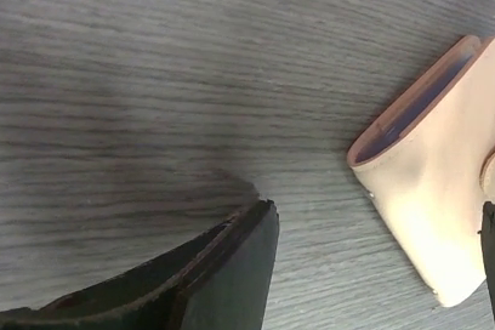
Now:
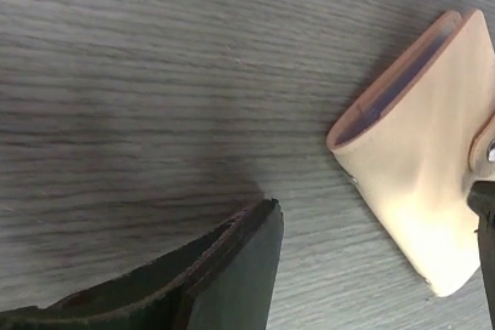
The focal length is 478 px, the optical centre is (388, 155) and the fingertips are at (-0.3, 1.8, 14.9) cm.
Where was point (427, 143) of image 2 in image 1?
[441, 162]
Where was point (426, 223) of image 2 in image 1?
[436, 237]
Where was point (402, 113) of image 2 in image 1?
[419, 132]
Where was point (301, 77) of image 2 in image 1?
[326, 96]
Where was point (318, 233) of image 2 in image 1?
[334, 243]
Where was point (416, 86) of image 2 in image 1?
[436, 108]
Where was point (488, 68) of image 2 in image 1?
out of view
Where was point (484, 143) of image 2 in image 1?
out of view
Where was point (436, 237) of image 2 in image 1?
[445, 251]
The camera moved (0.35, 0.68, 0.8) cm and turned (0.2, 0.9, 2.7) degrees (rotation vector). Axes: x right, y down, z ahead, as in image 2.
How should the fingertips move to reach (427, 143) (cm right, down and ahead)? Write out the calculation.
Match in image 1: (441, 162)
Lens distortion: small
Corrected for the turn = (441, 162) rotated by (-0.2, -0.9, -2.7) degrees = (434, 161)
Shift in y = 161 - 143 = 18 px
Pixels from centre = 161 - 155 = 6 px
Depth = (focal length * move down - pixels from centre * move ahead) / shift = (478 * 0.68 - 6 * 0.8) / 18 = (325.04 - 4.8) / 18 = 320.24 / 18 = 17.8 cm
Right of the camera = (x - centre x) * depth / focal length = (427 - 388) * 17.8 / 478 = 1.5 cm
Down from the camera = (y - centre y) * depth / focal length = (143 - 155) * 17.8 / 478 = -0.4 cm
Offset = (right, down, depth) - fingertips = (1.5, -0.4, 17.8) - (-0.3, 1.8, 14.9) = (1.8, -2.2, 2.9) cm
Would closing now pinch that exact spot? no
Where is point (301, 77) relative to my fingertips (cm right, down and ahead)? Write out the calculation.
Match in image 1: (326, 96)
Lens distortion: small
Corrected for the turn = (326, 96) rotated by (-0.2, -0.9, -2.7) degrees = (316, 101)
Shift in y = 101 - 77 = 24 px
Pixels from centre = 101 - 155 = -54 px
Depth = (focal length * move down - pixels from centre * move ahead) / shift = (478 * 0.68 - (-54) * 0.8) / 24 = (325.04 - (-43.2)) / 24 = 368.24 / 24 = 15.3 cm
Right of the camera = (x - centre x) * depth / focal length = (301 - 388) * 15.3 / 478 = -2.8 cm
Down from the camera = (y - centre y) * depth / focal length = (77 - 155) * 15.3 / 478 = -2.5 cm
Offset = (right, down, depth) - fingertips = (-2.8, -2.5, 15.3) - (-0.3, 1.8, 14.9) = (-2.5, -4.3, 0.4) cm
Would closing now pinch that exact spot? no
